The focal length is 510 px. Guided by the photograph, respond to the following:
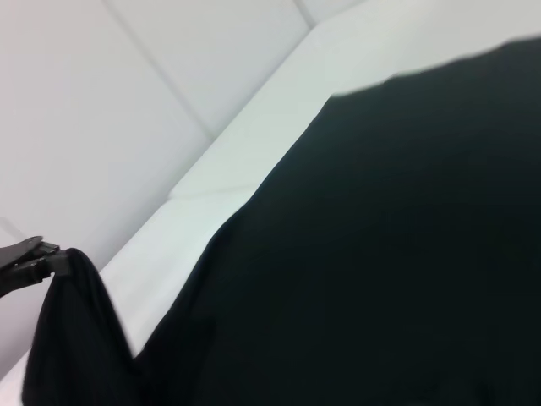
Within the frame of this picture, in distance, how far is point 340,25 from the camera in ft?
3.65

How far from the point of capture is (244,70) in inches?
44.71

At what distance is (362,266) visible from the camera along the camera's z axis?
461mm

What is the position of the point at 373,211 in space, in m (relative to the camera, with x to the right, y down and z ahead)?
(0.098, 0.006, 0.513)

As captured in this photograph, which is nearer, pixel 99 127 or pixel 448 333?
pixel 448 333

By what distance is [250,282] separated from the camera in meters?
0.55

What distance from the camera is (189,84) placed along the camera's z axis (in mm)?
1052

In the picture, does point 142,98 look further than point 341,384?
Yes

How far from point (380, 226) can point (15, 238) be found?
2.149 ft

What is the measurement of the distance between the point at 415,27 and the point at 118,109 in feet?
1.79

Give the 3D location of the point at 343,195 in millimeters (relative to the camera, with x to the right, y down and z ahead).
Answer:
(76, -10, 571)

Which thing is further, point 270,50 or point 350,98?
point 270,50

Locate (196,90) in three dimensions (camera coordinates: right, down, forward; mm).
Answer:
(-163, -237, 1063)

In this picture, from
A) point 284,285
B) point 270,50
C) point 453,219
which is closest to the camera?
point 453,219

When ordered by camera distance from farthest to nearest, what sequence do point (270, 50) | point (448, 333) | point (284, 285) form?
point (270, 50)
point (284, 285)
point (448, 333)

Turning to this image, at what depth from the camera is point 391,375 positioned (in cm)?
35.4

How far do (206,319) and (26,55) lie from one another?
59.6 centimetres

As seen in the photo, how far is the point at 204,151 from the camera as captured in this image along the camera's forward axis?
108.0cm

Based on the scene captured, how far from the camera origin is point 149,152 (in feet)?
3.29

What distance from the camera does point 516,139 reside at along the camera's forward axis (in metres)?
0.46

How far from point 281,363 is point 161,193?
65.4 centimetres

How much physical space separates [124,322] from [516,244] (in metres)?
0.49

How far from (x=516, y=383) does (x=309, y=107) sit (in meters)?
0.62
